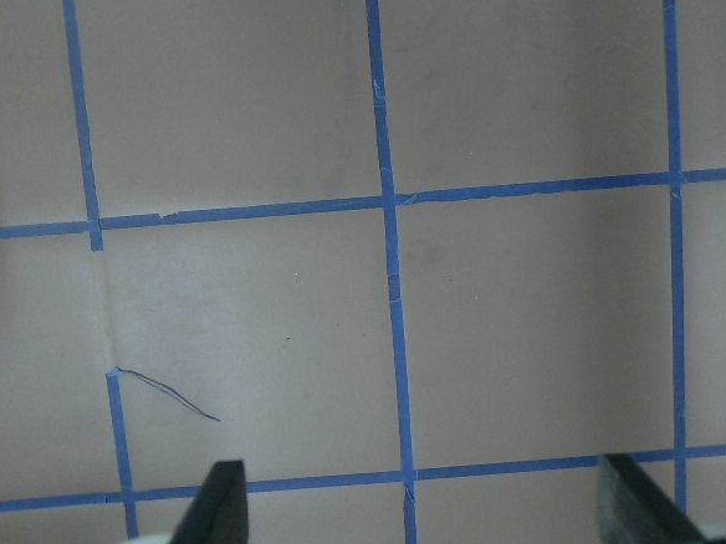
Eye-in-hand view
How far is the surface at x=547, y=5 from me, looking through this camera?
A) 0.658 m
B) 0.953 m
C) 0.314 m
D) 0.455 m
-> D
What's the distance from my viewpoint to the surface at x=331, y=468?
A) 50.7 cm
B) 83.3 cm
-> A
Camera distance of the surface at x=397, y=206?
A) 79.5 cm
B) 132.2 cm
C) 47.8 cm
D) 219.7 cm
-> C
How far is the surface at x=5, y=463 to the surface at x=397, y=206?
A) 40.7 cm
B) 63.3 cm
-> A
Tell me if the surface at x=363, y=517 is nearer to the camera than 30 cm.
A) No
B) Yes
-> A
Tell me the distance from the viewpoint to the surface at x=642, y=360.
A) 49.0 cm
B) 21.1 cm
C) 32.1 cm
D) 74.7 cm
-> A
